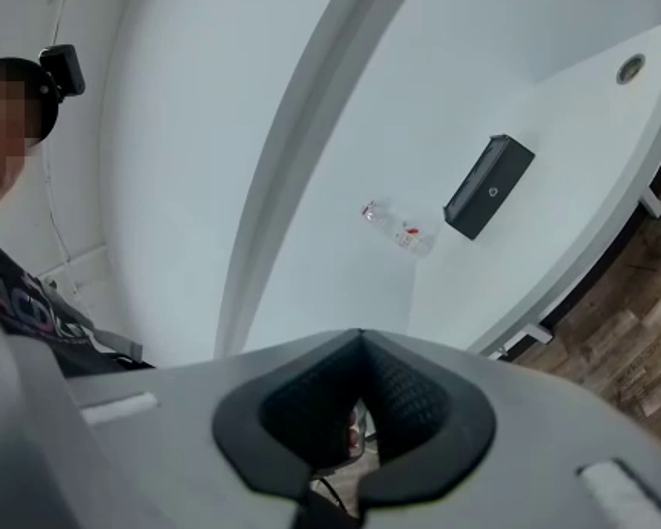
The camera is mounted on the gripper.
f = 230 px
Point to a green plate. I don't see the green plate anywhere in the frame.
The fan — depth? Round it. I can't tell, because I don't see any fan.
Okay, pixel (410,59) versus the box: which one's closer to the camera? the box
